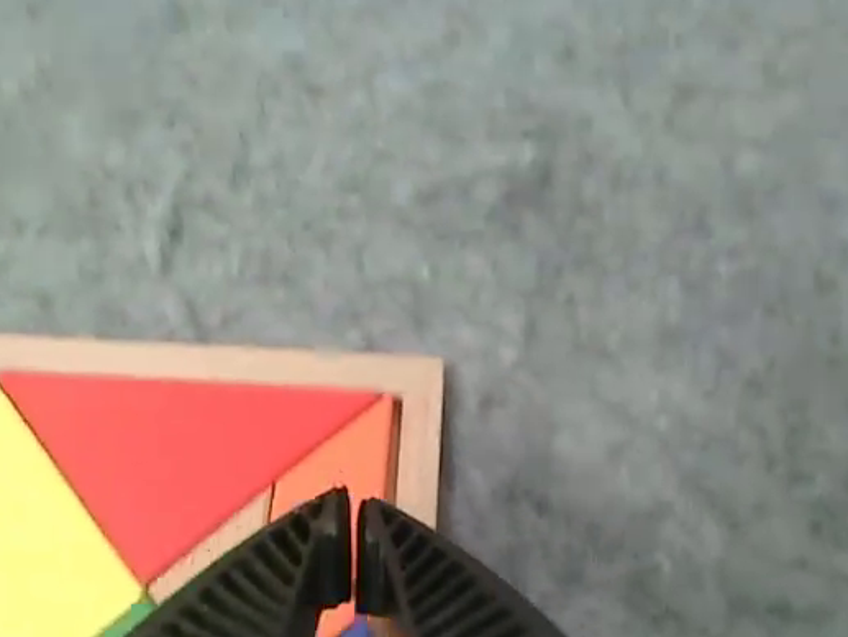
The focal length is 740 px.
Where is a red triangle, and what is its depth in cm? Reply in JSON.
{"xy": [161, 458], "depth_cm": 17.6}
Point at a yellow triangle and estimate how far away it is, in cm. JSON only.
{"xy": [30, 582], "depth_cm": 16.5}
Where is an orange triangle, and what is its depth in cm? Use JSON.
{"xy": [355, 458], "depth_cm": 17.4}
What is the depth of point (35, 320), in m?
0.204
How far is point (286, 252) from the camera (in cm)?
20.7
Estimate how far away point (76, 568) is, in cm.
16.6
